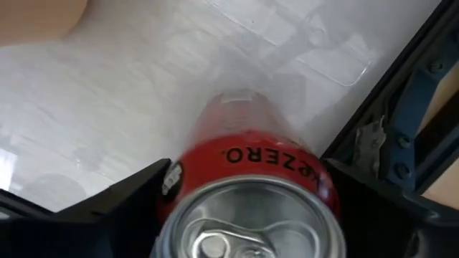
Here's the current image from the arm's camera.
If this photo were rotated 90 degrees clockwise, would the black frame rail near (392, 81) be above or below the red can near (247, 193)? below
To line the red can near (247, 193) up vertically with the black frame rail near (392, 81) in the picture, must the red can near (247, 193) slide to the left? no
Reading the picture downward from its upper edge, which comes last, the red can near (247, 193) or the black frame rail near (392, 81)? the red can
